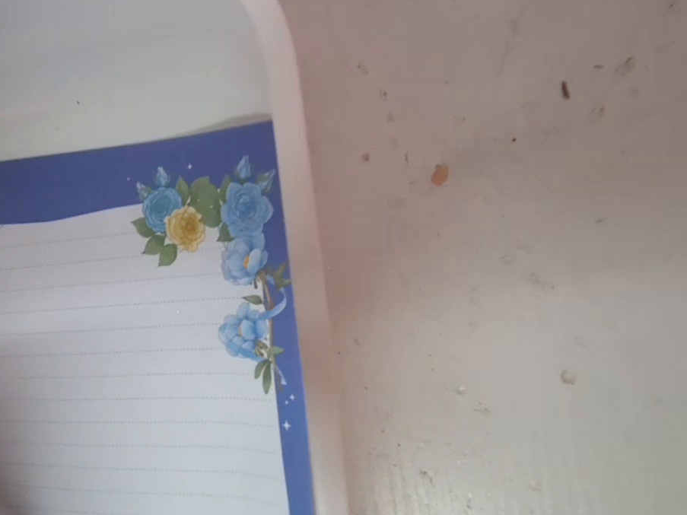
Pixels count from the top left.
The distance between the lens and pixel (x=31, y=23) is 16.5 cm.
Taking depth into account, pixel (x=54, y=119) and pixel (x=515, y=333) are 20.3 cm apart.
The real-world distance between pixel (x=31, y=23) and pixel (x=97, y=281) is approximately 9.8 cm.
